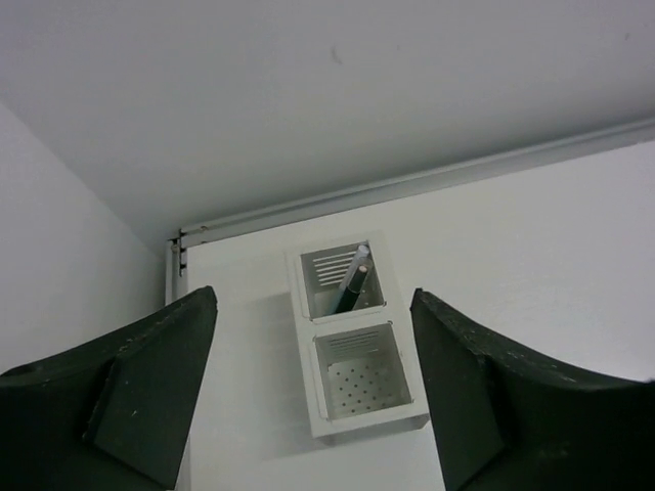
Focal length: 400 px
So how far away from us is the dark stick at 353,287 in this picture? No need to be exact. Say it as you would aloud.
Forty-three centimetres
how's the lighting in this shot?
it's a bit dim and greyish, but you can still make things out.
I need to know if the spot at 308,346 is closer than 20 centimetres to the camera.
No
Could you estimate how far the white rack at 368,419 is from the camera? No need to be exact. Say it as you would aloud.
Thirty-three centimetres
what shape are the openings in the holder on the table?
roughly square
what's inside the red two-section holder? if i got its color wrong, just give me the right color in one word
white
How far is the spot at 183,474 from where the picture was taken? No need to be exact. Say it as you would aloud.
Forty-five centimetres
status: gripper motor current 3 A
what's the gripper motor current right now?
the gripper motor current is 3 A.
